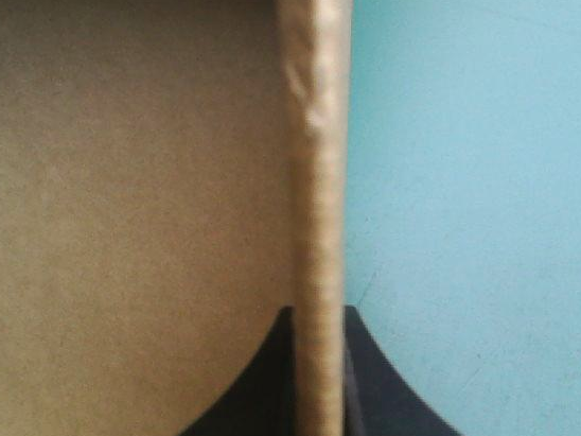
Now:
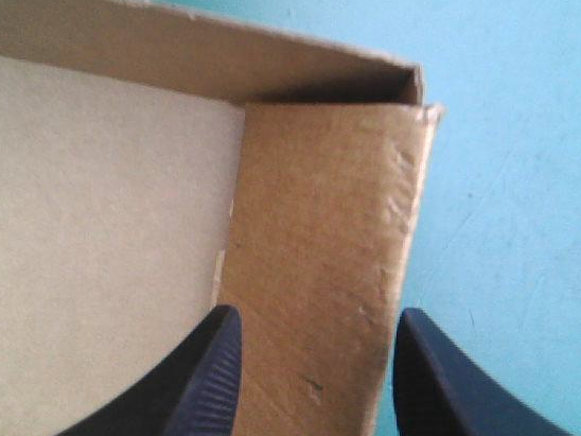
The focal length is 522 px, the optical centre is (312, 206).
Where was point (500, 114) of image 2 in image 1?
[514, 297]
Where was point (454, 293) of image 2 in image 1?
[474, 426]
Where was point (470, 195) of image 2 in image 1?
[490, 351]
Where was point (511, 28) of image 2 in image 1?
[523, 243]
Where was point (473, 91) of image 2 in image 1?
[496, 279]
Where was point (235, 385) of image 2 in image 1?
on the gripper
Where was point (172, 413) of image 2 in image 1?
on the gripper
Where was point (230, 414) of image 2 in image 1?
on the gripper
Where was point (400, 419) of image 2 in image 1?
on the gripper
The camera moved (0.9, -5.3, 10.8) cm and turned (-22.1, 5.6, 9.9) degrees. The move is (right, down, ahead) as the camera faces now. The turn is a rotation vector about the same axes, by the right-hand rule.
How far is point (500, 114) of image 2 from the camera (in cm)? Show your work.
Same point in image 1: (514, 297)
Lens distortion: small
Corrected for the turn = (514, 297) rotated by (22.1, -5.6, -9.9) degrees = (455, 62)
Shift in y = 62 - 114 = -52 px
Pixels from centre = 62 - 206 = -144 px
Depth = (focal length * move down - pixels from centre * move ahead) / shift = (522 * (-5.3) - (-144) * 10.8) / (-52) = (-2766.6 - (-1555.2)) / (-52) = -1211.4 / (-52) = 23.3 cm
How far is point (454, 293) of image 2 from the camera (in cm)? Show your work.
Same point in image 1: (474, 426)
Lens distortion: small
Corrected for the turn = (474, 426) rotated by (22.1, -5.6, -9.9) degrees = (425, 188)
Shift in y = 188 - 293 = -105 px
Pixels from centre = 188 - 206 = -18 px
Depth = (focal length * move down - pixels from centre * move ahead) / shift = (522 * (-5.3) - (-18) * 10.8) / (-105) = (-2766.6 - (-194.4)) / (-105) = -2572.2 / (-105) = 24.5 cm
